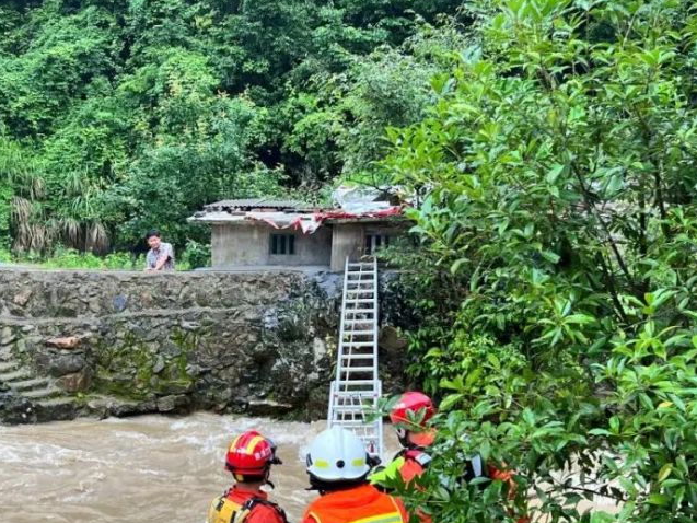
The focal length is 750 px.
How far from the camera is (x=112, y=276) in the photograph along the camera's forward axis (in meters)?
13.1

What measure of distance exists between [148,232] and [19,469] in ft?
34.4

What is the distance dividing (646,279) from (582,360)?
35cm

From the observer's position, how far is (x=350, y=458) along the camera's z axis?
2.87 meters

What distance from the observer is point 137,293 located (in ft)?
42.8

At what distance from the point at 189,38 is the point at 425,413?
21585mm

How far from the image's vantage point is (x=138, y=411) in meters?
12.1

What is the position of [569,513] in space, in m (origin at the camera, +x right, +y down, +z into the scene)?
(0.68, 0.78, 2.36)

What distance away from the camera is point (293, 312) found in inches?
510

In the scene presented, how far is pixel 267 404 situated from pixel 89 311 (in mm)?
3592

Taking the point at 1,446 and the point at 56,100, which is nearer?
the point at 1,446

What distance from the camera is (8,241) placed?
67.1ft

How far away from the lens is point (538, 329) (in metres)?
3.47

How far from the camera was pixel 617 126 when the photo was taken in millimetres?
2527

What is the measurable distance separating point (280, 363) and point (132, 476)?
3899mm

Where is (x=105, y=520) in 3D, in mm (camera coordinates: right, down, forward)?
(-2626, 2801, 7805)

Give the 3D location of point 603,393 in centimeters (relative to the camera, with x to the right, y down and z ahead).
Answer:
(87, 45, 264)

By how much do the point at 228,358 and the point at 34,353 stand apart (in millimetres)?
3223

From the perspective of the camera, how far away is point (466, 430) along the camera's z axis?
2.51m

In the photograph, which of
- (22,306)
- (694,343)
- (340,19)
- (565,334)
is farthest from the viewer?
(340,19)

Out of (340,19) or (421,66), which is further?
(340,19)

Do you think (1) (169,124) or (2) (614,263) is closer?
(2) (614,263)

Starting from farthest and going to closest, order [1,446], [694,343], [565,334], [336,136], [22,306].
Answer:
[336,136] > [22,306] > [1,446] > [565,334] > [694,343]
